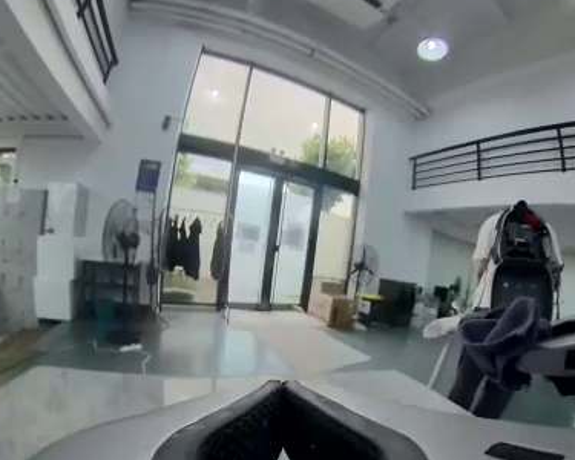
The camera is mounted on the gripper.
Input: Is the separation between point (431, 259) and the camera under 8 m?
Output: Yes
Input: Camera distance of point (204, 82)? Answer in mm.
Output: 3382 mm
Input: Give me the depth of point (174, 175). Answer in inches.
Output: 124.8 in
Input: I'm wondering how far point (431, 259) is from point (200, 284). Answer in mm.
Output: 5371 mm
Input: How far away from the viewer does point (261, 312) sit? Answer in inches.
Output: 142.4 in
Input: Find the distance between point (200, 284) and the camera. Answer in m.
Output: 3.315 m
